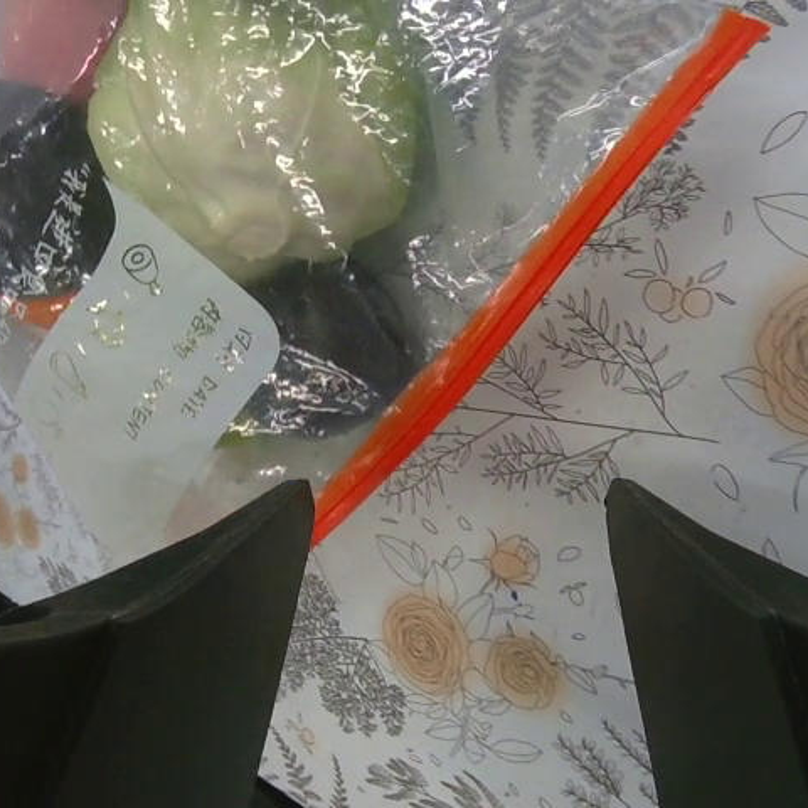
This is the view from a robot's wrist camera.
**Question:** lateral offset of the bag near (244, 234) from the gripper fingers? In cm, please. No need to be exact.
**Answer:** 6 centimetres left.

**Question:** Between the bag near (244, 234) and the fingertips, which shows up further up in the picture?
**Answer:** The bag near (244, 234).

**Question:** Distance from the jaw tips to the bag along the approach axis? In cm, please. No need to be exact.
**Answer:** 6 centimetres.

